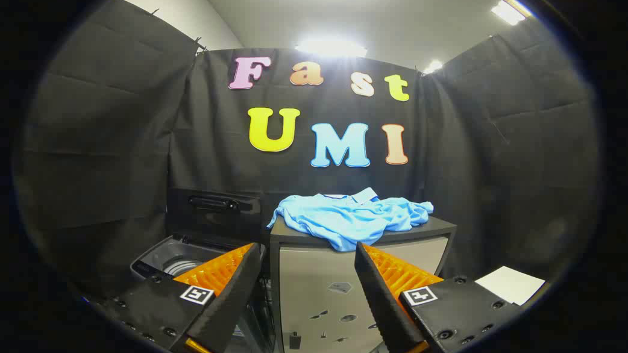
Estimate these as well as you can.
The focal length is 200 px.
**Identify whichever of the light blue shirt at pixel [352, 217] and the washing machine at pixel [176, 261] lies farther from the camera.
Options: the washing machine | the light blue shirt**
the washing machine

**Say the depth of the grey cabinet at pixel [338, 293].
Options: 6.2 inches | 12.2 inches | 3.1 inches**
12.2 inches

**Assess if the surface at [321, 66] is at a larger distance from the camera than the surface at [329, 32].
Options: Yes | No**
No

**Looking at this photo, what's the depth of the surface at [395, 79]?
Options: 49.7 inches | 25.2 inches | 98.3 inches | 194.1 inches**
49.7 inches

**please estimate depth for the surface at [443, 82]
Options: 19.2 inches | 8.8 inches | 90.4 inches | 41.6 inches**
41.6 inches

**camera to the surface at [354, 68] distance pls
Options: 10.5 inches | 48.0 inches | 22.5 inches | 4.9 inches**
48.0 inches

